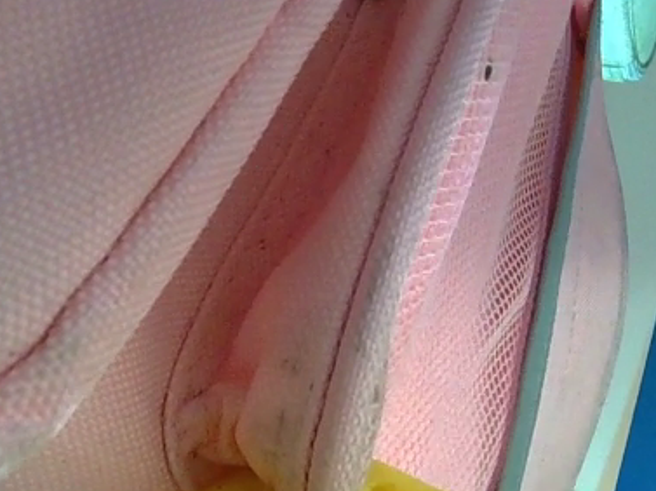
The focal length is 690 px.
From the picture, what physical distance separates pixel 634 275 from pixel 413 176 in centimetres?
66.5

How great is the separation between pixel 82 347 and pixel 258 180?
32 mm

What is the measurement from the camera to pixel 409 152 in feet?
0.249

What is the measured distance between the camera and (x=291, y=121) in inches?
3.35

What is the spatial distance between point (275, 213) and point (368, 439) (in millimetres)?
30

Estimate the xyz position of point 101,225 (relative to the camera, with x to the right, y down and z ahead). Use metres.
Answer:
(-0.021, -0.002, 0.062)

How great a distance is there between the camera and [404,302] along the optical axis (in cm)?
7.4

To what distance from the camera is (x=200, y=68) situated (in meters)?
0.067

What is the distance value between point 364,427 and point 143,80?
4.1cm

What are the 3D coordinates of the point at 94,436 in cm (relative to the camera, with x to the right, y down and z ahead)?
(-2.6, 2.1, 7.4)

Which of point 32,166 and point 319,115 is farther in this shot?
point 319,115

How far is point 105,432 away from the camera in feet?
0.247

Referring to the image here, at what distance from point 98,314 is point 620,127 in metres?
0.705

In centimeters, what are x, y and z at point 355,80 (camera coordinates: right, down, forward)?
(0.3, -2.1, 8.7)

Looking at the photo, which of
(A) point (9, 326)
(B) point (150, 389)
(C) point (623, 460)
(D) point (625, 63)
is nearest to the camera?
(A) point (9, 326)

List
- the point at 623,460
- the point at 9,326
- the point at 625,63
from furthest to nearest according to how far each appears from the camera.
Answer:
the point at 623,460
the point at 625,63
the point at 9,326

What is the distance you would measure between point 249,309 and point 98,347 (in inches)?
0.99

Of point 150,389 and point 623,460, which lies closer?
point 150,389

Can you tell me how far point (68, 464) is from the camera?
2.85 inches

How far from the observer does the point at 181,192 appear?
6.7 centimetres

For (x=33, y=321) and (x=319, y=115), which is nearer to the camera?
(x=33, y=321)

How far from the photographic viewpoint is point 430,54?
0.263 ft

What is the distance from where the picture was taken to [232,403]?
7.9cm
